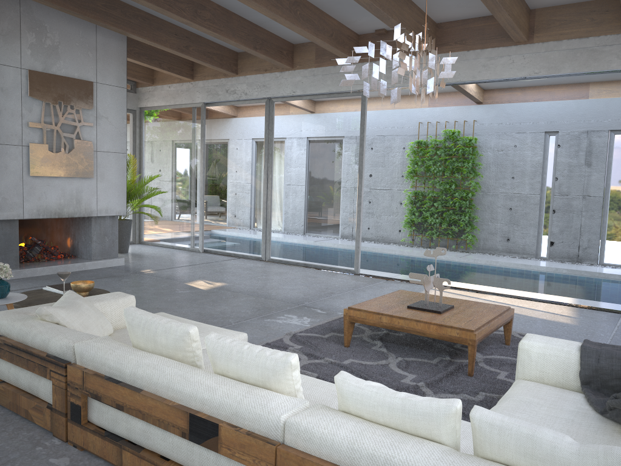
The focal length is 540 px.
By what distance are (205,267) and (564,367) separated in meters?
6.14

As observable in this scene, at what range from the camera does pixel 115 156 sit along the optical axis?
8016 millimetres

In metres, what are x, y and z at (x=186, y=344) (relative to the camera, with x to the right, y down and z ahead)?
(-0.59, 0.53, 2.55)

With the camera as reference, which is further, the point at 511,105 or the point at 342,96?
the point at 511,105

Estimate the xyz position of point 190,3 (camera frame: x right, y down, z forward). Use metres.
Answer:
(-1.49, -2.85, 6.67)

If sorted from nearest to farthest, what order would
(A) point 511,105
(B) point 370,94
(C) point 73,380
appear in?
(C) point 73,380, (A) point 511,105, (B) point 370,94

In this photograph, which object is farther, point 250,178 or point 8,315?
point 250,178

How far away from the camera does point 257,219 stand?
928 cm

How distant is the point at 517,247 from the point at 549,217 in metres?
0.83

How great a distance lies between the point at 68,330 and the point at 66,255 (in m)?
5.58

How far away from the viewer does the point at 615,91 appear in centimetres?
976

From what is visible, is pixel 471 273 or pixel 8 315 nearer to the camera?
pixel 8 315

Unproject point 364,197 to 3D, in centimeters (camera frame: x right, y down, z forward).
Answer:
(129, -84, 1274)

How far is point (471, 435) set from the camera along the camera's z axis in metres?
2.31

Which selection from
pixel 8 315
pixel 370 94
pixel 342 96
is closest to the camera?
pixel 8 315

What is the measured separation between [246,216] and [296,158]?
4.81 ft

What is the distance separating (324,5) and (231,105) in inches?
124

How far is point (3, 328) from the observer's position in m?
3.13

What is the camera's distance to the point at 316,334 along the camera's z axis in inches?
191

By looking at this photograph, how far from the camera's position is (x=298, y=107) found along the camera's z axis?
28.4 feet

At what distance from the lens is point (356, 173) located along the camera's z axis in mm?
8101

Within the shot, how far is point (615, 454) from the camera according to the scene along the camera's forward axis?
151cm

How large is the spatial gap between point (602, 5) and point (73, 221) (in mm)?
7588
